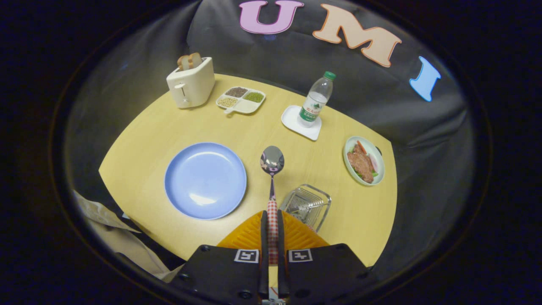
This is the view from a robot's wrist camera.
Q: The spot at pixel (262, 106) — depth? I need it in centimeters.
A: 47.3 centimeters
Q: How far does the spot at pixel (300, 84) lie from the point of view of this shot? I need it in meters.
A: 0.540 meters
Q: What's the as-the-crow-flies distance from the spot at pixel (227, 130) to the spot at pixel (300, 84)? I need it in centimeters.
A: 41.7 centimeters
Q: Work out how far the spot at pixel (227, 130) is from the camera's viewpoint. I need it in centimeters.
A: 40.0 centimeters
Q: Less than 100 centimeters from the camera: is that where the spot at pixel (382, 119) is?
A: yes
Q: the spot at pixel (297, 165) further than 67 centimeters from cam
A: no
